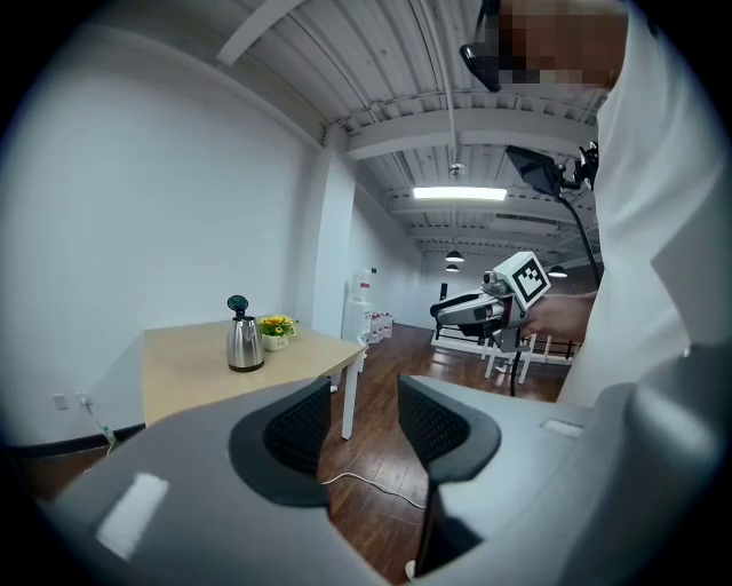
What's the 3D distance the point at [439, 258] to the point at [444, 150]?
approximately 12.5 ft
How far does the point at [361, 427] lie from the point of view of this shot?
approximately 3.8 ft
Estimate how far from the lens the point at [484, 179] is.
approximately 7.2 ft
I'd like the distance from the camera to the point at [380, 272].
approximately 11.6 ft
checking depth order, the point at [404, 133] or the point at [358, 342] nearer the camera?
the point at [404, 133]
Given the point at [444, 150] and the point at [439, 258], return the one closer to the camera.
the point at [444, 150]
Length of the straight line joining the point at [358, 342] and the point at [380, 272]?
approximately 5.7 ft
